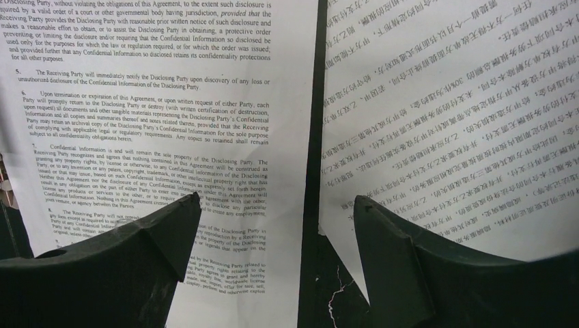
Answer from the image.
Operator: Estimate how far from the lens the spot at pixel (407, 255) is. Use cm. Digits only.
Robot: 8
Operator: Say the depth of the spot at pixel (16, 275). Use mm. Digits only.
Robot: 49
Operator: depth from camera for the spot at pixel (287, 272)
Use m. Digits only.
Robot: 0.21
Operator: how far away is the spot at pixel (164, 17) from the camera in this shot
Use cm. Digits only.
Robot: 16
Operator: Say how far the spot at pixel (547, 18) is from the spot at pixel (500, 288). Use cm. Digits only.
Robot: 16
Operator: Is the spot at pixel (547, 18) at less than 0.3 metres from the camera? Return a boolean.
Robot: True
